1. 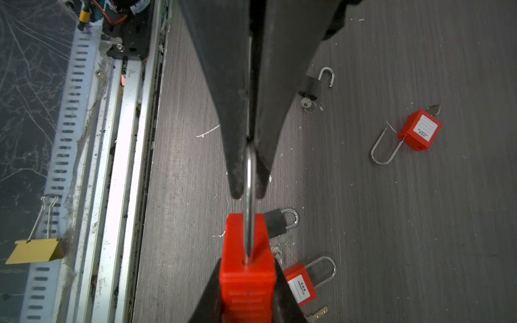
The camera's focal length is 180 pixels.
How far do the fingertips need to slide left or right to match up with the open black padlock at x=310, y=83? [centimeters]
right 10.4

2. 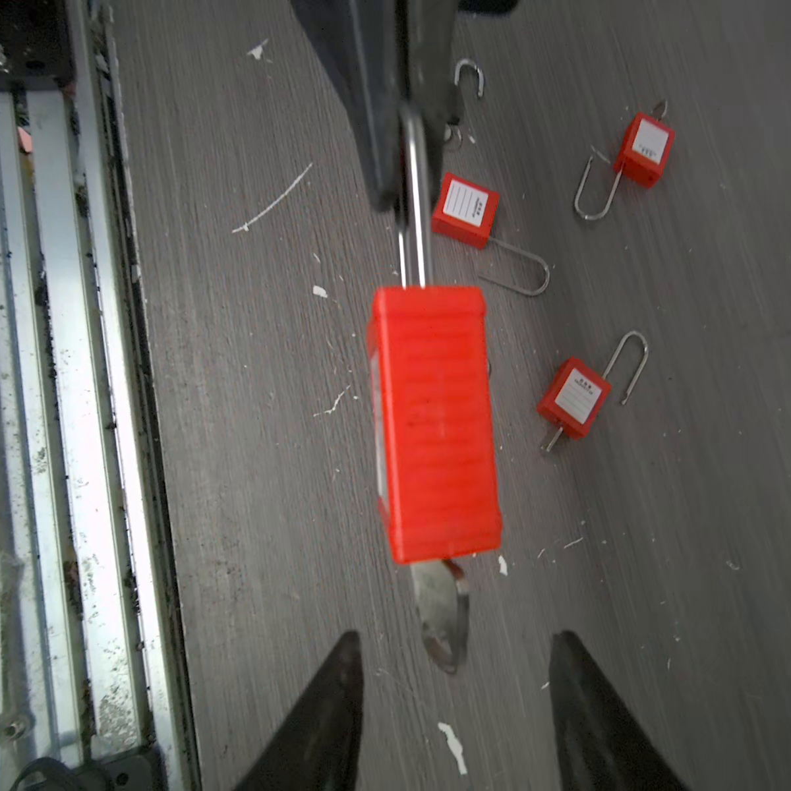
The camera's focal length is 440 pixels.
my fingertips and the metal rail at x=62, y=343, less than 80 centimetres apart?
yes

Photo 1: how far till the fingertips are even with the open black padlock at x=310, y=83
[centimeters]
24.6

